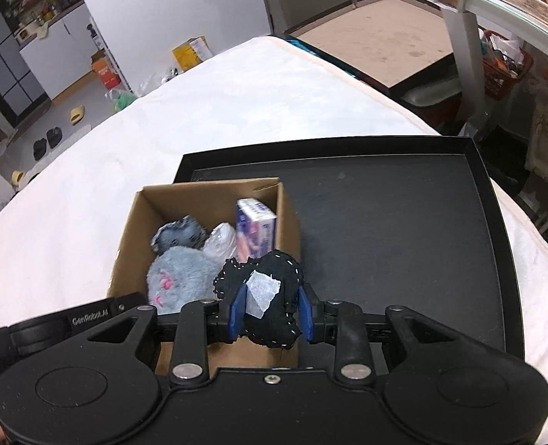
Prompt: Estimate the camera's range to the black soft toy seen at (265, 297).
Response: Looks like 123 millimeters.

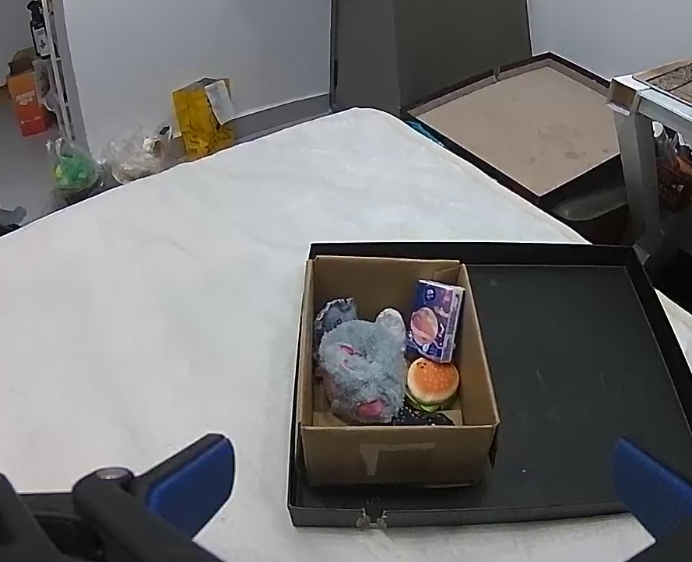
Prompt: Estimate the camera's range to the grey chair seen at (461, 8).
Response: Looks like 1093 millimeters.

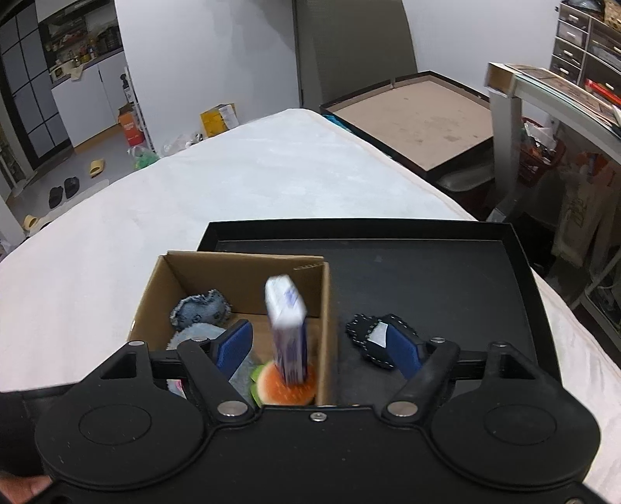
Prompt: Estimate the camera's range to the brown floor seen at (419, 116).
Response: Looks like 606 millimeters.

